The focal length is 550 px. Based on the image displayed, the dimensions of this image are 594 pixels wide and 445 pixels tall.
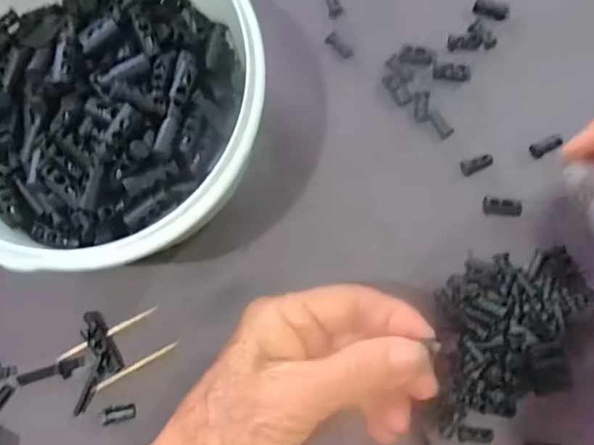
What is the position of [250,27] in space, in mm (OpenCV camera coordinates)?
(-20, -84, 244)

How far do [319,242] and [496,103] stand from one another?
0.121 m

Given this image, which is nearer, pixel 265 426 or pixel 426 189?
pixel 265 426

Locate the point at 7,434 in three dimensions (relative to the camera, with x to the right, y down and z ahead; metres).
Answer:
(-0.161, 0.118, 0.296)

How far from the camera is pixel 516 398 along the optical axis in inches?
11.12

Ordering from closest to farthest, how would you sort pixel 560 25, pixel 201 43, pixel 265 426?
pixel 265 426
pixel 201 43
pixel 560 25

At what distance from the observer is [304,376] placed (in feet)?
0.725

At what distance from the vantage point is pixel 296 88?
0.317 metres

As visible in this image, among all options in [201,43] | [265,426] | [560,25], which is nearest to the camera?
[265,426]

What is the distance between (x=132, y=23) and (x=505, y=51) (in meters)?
0.197

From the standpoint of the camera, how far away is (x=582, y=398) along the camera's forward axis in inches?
11.03

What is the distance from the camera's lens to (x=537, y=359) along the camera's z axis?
0.284m

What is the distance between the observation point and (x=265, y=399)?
8.58 inches

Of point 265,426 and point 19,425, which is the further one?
point 19,425

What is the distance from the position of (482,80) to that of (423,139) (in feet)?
0.149

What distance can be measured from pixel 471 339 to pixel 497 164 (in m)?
0.095

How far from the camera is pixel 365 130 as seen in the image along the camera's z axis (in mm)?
309

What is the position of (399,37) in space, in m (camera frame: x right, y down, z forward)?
(0.057, -0.102, 0.315)

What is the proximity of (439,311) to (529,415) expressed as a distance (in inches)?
2.69

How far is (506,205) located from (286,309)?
139 mm

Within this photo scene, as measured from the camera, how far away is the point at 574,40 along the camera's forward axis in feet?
1.016

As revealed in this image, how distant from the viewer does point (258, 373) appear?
0.224 meters

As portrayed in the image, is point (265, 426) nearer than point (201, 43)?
Yes
